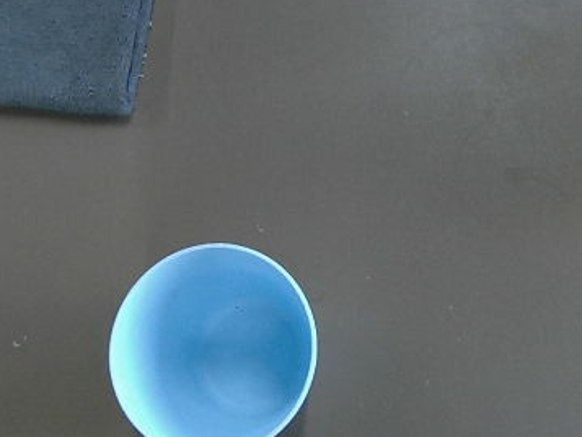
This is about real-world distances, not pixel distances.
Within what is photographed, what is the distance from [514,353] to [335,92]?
15.3cm

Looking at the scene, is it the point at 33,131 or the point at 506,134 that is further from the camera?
the point at 33,131

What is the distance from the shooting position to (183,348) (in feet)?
1.126

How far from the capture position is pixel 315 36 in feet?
1.266

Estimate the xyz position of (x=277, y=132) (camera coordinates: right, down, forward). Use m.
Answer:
(-0.006, -0.043, 0.377)

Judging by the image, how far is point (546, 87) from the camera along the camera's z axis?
36.4cm

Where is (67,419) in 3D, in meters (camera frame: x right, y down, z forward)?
(-0.105, 0.095, 0.361)

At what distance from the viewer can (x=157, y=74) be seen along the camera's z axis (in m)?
0.393

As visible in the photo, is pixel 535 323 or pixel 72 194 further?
pixel 72 194

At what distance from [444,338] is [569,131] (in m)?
0.117

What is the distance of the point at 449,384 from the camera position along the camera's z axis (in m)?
0.340

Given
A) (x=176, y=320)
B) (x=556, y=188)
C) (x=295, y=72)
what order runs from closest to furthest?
(x=176, y=320) → (x=556, y=188) → (x=295, y=72)

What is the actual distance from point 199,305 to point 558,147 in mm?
185

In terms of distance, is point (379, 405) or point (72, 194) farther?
point (72, 194)

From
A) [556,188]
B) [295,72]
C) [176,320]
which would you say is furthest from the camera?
[295,72]

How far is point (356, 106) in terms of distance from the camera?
1.230 feet

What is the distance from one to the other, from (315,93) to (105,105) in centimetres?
10.5

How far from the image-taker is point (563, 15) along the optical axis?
1.217ft

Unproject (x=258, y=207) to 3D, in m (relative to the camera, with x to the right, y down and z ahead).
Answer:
(-0.016, -0.005, 0.371)

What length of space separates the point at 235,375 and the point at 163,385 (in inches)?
1.76

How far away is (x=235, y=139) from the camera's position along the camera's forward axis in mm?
380

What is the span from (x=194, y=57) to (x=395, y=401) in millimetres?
199

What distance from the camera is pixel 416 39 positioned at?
378 millimetres
